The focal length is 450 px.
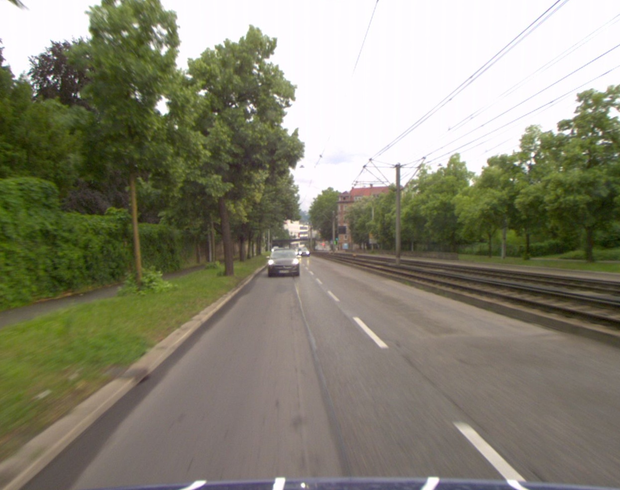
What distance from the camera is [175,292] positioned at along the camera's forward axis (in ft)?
47.2

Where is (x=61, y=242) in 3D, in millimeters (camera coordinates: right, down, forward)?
(-8015, -65, 14053)

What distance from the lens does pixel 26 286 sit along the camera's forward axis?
11.9 m

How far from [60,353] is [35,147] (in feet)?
56.4

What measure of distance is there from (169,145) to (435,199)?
52.6 m

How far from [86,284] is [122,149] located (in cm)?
615

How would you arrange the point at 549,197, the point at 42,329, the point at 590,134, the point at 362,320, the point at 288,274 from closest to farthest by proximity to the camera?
the point at 42,329, the point at 362,320, the point at 288,274, the point at 549,197, the point at 590,134

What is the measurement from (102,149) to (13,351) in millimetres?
8562

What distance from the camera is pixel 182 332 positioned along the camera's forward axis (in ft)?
28.0

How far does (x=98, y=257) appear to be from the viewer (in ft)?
53.0

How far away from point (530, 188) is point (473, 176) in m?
23.5

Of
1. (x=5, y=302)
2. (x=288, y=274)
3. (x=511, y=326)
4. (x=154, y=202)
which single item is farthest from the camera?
(x=288, y=274)

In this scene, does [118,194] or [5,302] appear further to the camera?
[118,194]

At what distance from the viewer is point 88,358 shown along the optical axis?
5941 mm

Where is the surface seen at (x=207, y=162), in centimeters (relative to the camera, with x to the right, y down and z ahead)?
(-399, -315, 1725)

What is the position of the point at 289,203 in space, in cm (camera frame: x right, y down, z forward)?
(-207, -387, 4234)

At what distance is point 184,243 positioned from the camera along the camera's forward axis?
32.1 m

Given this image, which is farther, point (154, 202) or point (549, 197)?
point (549, 197)

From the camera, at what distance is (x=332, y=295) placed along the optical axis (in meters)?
15.5

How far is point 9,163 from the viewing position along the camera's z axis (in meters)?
19.8

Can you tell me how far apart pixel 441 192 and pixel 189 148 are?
4737 centimetres

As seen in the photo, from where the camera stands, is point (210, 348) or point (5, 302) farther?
point (5, 302)

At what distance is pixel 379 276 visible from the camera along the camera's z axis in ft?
74.8
